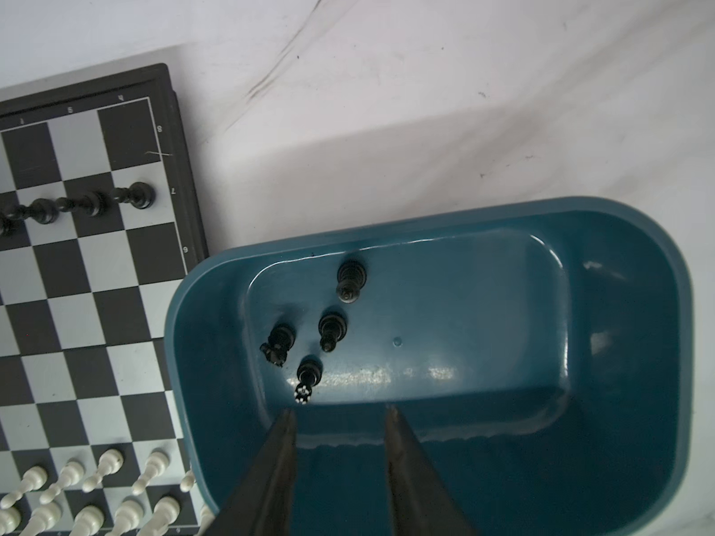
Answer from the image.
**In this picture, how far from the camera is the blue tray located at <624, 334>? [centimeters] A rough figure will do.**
Approximately 17 centimeters

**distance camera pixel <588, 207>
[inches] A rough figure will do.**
Approximately 5 inches

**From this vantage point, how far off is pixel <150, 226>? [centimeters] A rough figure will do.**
Approximately 18 centimeters

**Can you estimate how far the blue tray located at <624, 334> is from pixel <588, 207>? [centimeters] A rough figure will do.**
Approximately 8 centimeters

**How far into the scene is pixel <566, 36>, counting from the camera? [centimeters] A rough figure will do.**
Approximately 18 centimeters

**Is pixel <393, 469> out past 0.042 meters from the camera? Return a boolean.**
True

